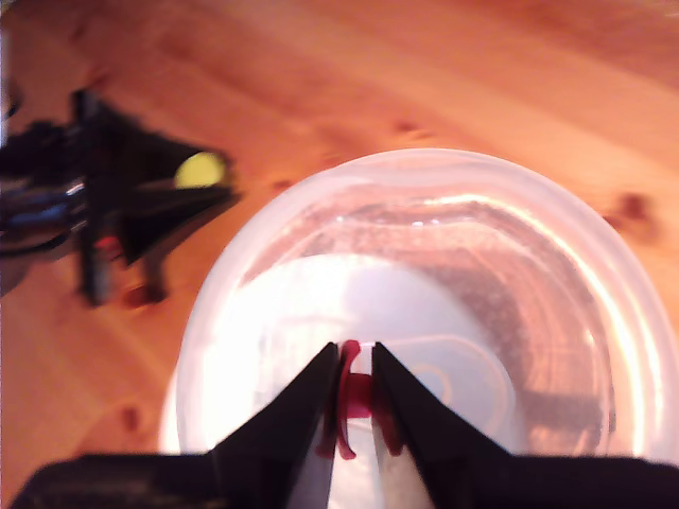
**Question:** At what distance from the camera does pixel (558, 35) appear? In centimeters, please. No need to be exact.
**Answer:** 32 centimeters.

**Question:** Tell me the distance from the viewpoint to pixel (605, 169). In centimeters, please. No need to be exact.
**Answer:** 28 centimeters.

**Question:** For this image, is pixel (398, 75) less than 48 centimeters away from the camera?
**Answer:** Yes.

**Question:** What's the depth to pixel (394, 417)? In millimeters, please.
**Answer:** 93 millimeters.

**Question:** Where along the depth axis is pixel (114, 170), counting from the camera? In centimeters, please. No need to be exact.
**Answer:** 32 centimeters.

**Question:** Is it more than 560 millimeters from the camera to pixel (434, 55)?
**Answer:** No.

